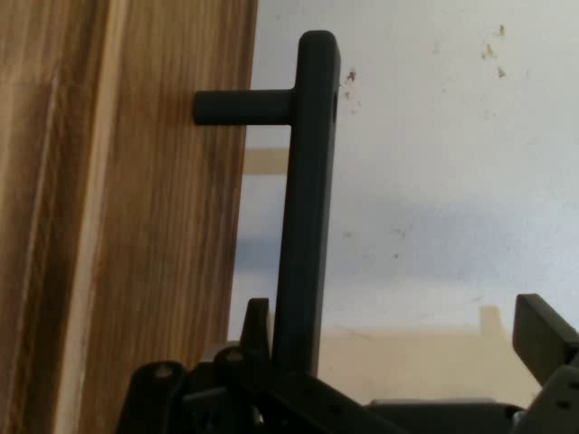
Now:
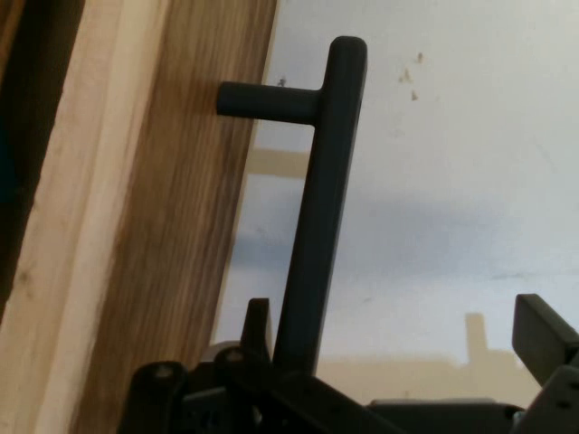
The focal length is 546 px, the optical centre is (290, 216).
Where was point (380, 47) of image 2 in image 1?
[456, 24]
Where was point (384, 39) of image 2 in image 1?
[460, 14]
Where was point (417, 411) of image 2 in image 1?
on the gripper
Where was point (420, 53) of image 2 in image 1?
[501, 25]
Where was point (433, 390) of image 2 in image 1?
hidden
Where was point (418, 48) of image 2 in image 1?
[499, 20]
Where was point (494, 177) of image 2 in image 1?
out of view
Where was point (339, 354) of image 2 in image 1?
[452, 358]
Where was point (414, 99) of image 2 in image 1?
[501, 75]
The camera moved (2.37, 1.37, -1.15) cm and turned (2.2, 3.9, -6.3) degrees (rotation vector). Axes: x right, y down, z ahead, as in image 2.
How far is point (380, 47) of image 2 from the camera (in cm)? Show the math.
Same point in image 1: (456, 24)
Lens distortion: small
With the camera's turn undone = (456, 24) rotated by (-2.2, -3.9, 6.3) degrees = (433, 67)
Parallax in x = 433 - 380 = 53 px
Pixels from centre = 433 - 290 = 143 px
Depth = (focal length × move right - pixels from centre × move ahead) / parallax = (546 × 2.37 - 143 × (-1.15)) / 53 = (1294.02 - (-164.45)) / 53 = 1458.47 / 53 = 27.5 cm
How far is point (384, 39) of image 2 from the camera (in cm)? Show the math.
Same point in image 1: (460, 14)
Lens distortion: small
With the camera's turn undone = (460, 14) rotated by (-2.2, -3.9, 6.3) degrees = (437, 58)
Parallax in x = 437 - 384 = 53 px
Pixels from centre = 437 - 290 = 147 px
Depth = (focal length × move right - pixels from centre × move ahead) / parallax = (546 × 2.37 - 147 × (-1.15)) / 53 = (1294.02 - (-169.05)) / 53 = 1463.07 / 53 = 27.6 cm
